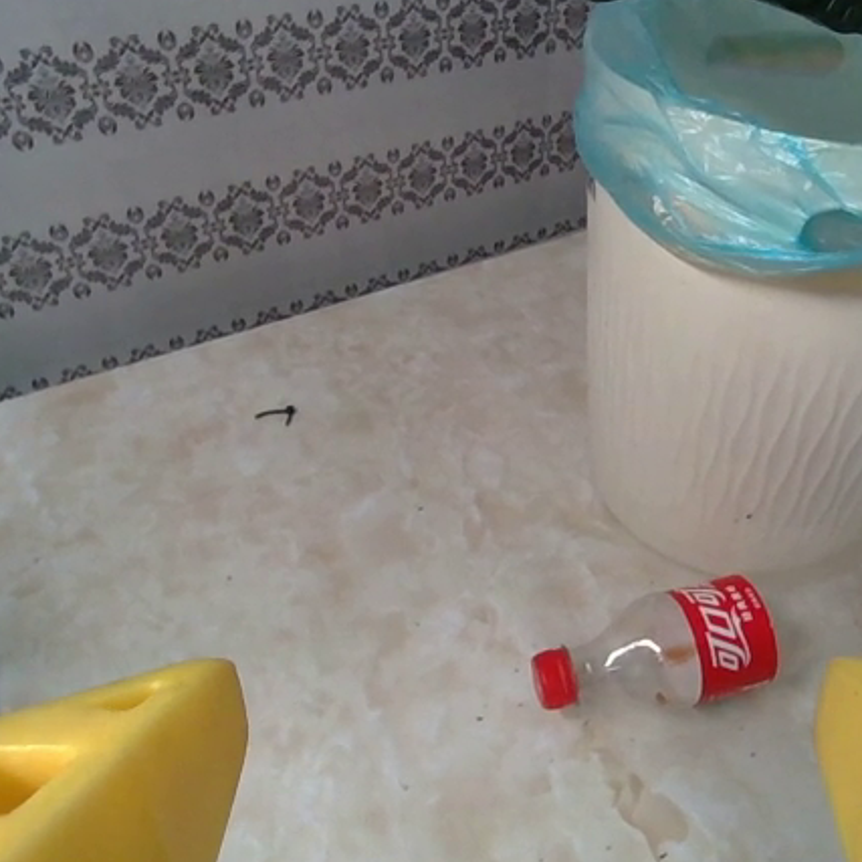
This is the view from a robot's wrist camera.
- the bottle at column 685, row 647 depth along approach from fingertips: 249 millimeters
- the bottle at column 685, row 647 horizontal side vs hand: right
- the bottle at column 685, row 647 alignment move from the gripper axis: right by 83 millimeters and down by 226 millimeters
